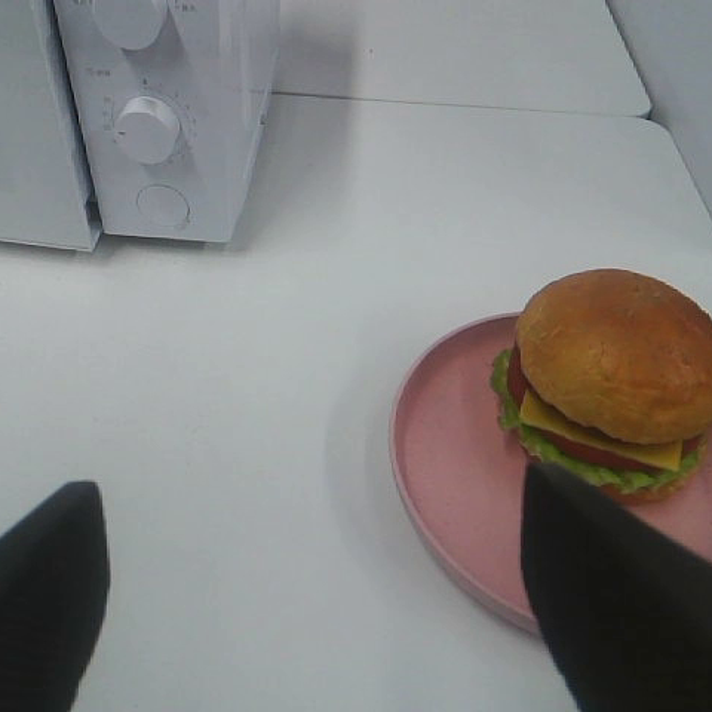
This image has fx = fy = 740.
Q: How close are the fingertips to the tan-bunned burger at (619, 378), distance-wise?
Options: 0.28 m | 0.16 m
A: 0.28 m
